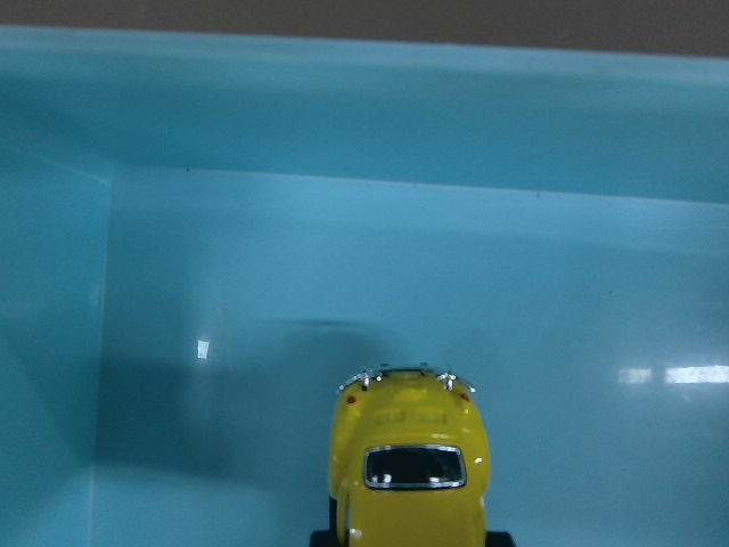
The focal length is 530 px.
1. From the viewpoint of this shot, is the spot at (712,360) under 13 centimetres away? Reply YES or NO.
NO
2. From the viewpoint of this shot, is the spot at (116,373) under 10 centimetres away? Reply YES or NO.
NO
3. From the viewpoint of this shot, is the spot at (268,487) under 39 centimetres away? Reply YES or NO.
YES
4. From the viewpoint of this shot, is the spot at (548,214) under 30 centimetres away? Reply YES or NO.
YES
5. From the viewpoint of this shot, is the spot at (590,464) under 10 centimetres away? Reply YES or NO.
NO
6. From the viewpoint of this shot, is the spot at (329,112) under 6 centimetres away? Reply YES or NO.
NO
